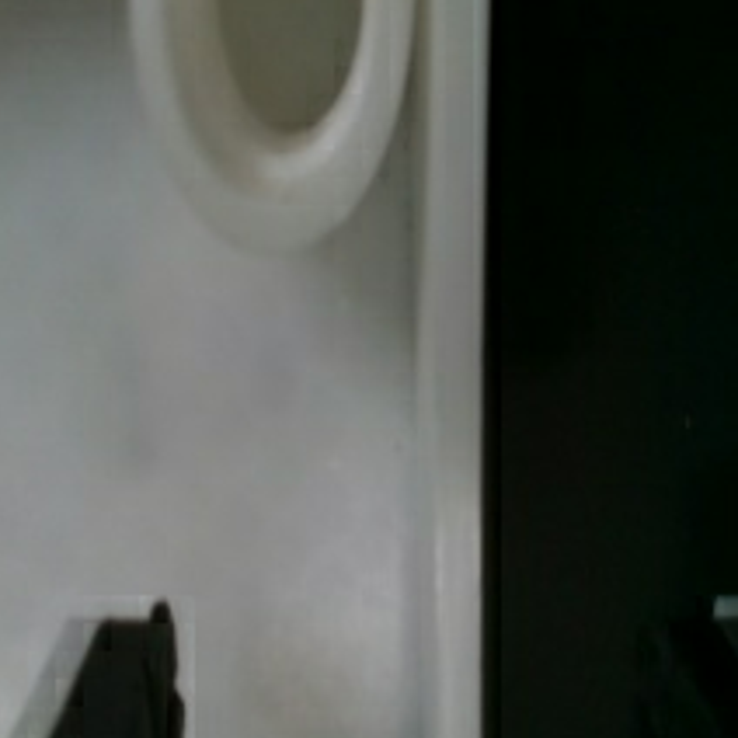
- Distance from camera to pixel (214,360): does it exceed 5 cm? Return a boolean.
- true
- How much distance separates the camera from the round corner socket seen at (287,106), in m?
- Roughly 0.09 m.
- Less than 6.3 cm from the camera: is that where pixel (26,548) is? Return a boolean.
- false
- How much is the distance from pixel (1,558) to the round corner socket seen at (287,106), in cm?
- 7 cm
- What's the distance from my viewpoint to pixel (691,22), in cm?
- 10 cm or so.
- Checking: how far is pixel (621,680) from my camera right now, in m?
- Somewhere near 0.12 m.
